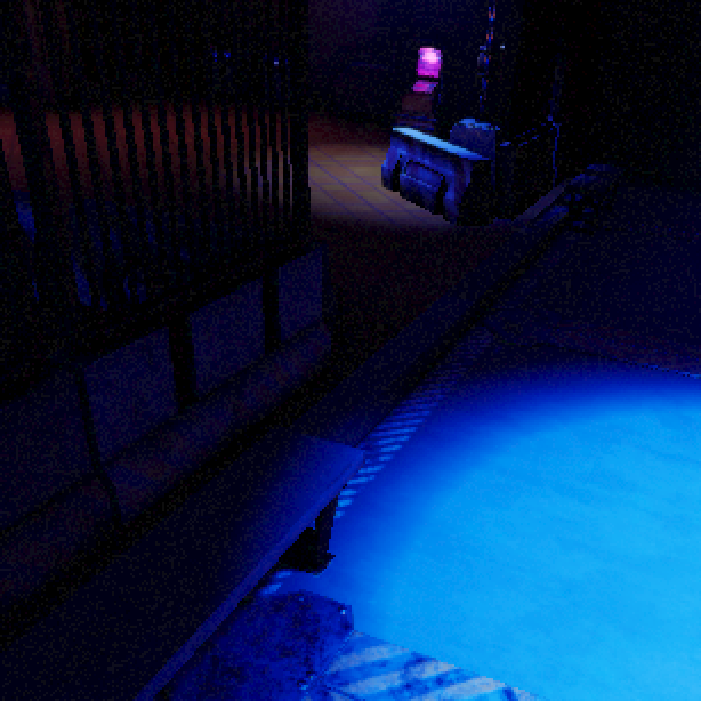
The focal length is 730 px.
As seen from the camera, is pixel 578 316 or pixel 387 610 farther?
pixel 578 316

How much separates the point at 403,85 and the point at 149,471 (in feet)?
43.6

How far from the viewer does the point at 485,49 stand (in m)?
11.7

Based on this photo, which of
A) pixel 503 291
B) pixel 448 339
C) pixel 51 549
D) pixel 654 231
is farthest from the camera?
pixel 654 231

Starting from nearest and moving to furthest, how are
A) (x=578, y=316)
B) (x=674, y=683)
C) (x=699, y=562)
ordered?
1. (x=674, y=683)
2. (x=699, y=562)
3. (x=578, y=316)

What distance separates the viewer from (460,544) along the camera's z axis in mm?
4294

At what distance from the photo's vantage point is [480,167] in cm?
1021

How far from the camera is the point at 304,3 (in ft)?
17.1

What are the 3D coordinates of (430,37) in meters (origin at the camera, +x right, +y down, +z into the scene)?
(1.77, -6.32, 16.05)

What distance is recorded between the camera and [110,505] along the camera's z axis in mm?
4214

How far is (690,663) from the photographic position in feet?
11.2

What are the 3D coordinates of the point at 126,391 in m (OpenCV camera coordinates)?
(-1.20, 0.26, 4.19)

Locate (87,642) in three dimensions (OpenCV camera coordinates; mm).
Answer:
(-982, 1118, 2761)

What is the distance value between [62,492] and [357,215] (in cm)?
750

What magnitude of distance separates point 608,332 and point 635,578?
3.82 metres

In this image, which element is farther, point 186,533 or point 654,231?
point 654,231

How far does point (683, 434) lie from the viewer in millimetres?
5548

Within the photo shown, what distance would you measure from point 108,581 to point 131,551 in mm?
196

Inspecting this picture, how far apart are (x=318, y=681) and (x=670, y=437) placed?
3583 mm

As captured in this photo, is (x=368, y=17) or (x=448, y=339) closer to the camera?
(x=448, y=339)

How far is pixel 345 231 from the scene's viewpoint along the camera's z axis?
393 inches

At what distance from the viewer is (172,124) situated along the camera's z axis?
1671 cm

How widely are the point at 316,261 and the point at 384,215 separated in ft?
16.9
